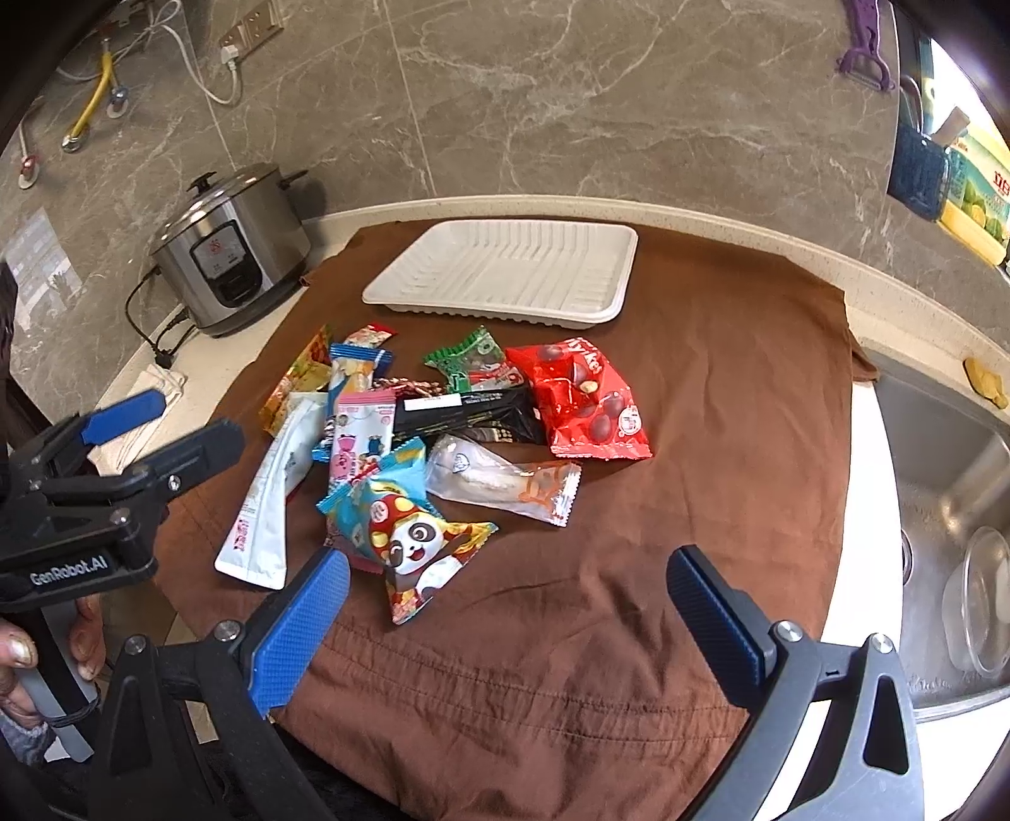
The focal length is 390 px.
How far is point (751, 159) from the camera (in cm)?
28.3
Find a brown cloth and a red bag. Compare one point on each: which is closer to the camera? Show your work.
Brown cloth: at (552, 685), depth ≈ 17.6 cm
Red bag: at (587, 406), depth ≈ 24.6 cm
Comparison: 17.6 < 24.6
Closer to the camera: brown cloth
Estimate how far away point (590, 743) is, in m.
0.152
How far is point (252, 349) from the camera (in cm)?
44.3
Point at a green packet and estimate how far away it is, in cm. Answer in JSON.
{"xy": [475, 363], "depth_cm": 33.1}
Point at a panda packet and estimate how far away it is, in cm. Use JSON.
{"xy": [391, 525], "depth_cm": 20.3}
